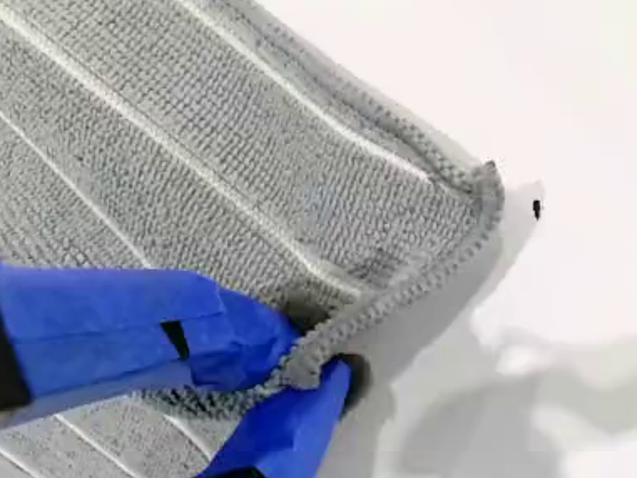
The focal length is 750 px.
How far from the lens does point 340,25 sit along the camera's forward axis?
153mm

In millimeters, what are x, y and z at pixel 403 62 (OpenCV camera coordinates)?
(17, -34, 149)

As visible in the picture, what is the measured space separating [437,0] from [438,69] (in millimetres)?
12

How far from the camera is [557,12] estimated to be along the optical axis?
0.129m

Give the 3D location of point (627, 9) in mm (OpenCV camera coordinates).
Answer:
(50, -37, 122)

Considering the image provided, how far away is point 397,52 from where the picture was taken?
149 millimetres

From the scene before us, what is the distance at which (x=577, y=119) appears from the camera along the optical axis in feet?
0.433

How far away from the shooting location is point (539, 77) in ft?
0.441

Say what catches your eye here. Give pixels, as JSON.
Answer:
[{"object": "flat towel", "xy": [50, 107]}]

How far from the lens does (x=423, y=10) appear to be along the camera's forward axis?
143 millimetres

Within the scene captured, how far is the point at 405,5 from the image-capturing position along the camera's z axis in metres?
0.144

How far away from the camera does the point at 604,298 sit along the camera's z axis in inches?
5.44
